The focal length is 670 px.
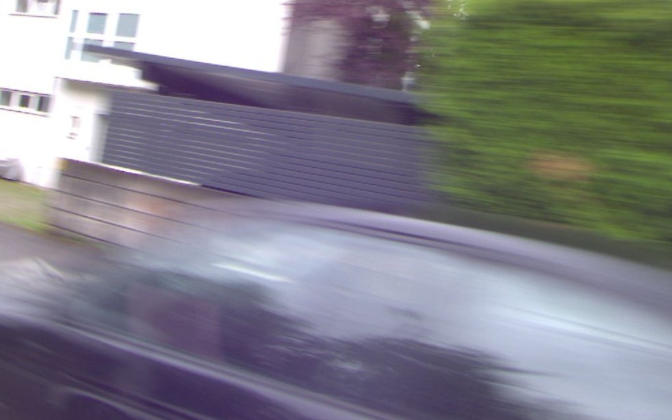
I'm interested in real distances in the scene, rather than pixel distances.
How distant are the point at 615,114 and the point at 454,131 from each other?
51.3 inches

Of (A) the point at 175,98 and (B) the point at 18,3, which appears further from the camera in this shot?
(B) the point at 18,3

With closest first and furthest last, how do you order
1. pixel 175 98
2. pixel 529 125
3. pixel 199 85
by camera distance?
pixel 529 125 < pixel 175 98 < pixel 199 85

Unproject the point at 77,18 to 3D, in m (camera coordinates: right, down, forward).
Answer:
(-6.94, -4.93, 17.11)

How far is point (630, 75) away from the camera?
18.2ft

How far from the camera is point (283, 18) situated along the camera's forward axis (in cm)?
1533

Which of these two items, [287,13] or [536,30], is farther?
[287,13]

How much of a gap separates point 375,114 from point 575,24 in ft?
11.2

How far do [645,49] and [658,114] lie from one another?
535 mm

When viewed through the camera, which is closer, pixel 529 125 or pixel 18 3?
pixel 529 125

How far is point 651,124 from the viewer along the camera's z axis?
18.0 feet

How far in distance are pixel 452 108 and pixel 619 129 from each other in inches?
53.4

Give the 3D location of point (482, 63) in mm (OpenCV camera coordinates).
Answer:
(1280, -1256, 6060)

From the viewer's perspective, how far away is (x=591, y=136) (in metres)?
5.79

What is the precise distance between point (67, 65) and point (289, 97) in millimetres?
10557

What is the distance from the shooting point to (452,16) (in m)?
6.23

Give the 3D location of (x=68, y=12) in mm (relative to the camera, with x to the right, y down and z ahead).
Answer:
(-7243, -5133, 17242)

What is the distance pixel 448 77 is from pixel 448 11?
1.90 feet

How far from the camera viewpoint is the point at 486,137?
6.08 meters

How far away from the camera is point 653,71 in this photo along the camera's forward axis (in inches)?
217

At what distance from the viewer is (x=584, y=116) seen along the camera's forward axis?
5743mm

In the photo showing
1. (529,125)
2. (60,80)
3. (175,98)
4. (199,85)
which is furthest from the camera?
(60,80)

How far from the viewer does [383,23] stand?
14373 millimetres
